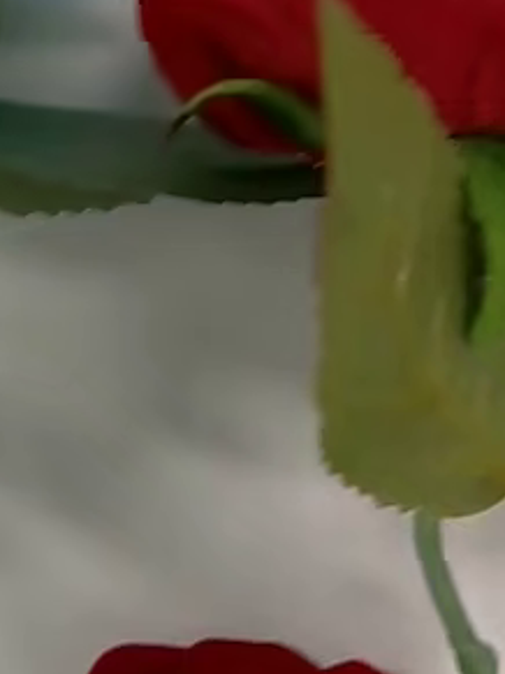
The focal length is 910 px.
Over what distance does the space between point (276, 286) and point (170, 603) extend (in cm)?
7.3

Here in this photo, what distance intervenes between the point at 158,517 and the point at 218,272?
0.06 m

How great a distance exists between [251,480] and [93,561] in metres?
0.04

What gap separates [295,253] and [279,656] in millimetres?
82

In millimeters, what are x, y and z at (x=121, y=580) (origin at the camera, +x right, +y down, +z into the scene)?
(-29, 54, 203)

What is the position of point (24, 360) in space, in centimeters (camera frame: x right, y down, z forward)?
(-5.0, 0.5, 20.6)

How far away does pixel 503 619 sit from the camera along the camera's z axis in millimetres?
174

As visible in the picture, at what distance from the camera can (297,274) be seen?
0.18 m

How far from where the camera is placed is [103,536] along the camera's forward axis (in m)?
0.20

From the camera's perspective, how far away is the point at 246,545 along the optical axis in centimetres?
19.2

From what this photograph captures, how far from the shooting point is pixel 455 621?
0.582ft

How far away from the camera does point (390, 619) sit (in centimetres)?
18.2

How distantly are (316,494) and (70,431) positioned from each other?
0.06 meters

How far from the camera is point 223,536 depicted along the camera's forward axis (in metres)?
0.19

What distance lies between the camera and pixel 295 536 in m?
0.19

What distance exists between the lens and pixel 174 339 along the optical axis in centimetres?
19.3

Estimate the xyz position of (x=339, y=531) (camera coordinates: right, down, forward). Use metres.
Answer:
(0.018, 0.040, 0.184)

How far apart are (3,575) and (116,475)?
0.129ft
